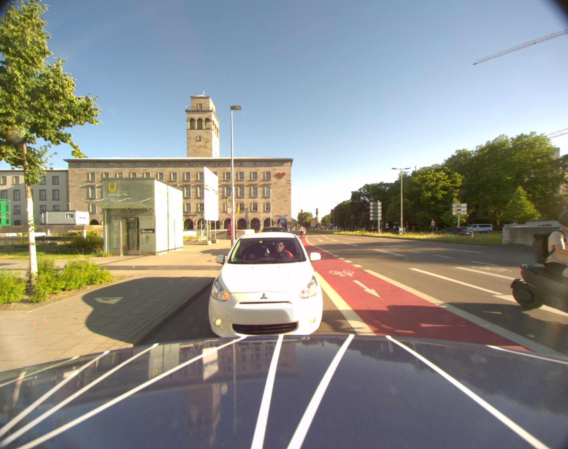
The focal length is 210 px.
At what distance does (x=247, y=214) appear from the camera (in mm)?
55952

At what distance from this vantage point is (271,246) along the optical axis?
4.08 m

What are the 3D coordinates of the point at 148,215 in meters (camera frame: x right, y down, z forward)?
(-7.31, -0.46, 11.21)

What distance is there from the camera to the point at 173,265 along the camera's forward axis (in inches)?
351

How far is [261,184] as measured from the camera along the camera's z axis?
56.2 metres

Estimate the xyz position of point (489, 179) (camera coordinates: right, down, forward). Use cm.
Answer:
(5122, -1108, 5286)

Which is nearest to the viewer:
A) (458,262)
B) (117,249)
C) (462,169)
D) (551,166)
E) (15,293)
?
(15,293)

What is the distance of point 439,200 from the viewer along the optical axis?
57180mm

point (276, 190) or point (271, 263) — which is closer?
point (271, 263)

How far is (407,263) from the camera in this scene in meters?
8.97

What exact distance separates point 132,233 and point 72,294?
8578 millimetres

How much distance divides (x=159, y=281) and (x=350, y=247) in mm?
12986

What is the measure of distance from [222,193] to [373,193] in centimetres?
5286

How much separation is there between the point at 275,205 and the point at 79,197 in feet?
170

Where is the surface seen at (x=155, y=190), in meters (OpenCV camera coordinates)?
(-7.03, -1.85, 11.36)

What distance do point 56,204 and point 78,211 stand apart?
942 inches

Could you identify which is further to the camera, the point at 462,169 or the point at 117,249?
the point at 462,169

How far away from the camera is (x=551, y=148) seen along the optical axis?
5187 cm

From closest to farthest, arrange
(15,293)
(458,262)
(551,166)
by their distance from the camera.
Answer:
(15,293) < (458,262) < (551,166)

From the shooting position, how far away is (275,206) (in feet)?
184

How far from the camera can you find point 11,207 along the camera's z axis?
188 ft

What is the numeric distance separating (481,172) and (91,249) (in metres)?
80.5

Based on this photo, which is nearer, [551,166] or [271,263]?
[271,263]
